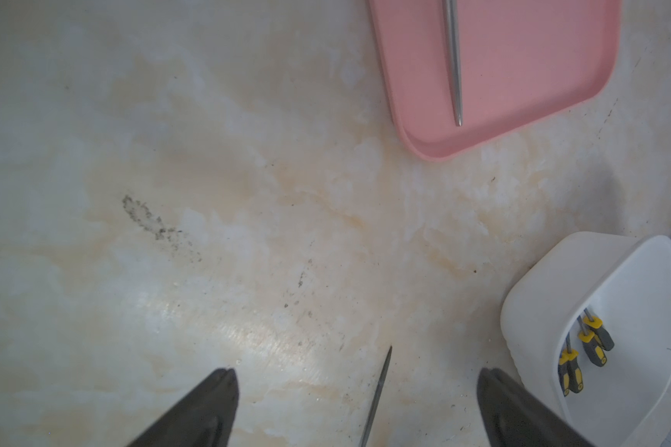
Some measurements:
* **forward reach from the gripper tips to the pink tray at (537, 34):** 181 millimeters
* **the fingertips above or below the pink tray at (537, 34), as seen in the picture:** below
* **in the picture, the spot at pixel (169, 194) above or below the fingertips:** above
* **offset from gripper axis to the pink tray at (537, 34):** right 149 millimeters / up 122 millimeters
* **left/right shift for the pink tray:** right 149 millimeters
